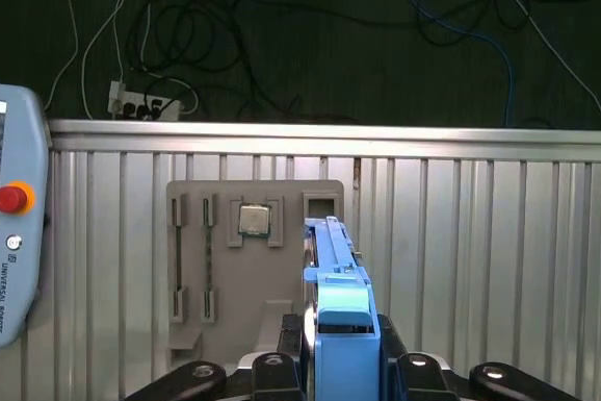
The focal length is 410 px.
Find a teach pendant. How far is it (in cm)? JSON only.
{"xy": [2, 229], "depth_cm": 45.7}
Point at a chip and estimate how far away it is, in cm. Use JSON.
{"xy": [252, 219], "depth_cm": 47.3}
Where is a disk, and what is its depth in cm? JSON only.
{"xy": [340, 302], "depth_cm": 13.4}
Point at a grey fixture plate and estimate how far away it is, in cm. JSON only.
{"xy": [190, 229], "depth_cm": 48.4}
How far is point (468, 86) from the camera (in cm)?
132.7
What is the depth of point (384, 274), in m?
0.495
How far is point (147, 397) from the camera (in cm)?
9.3
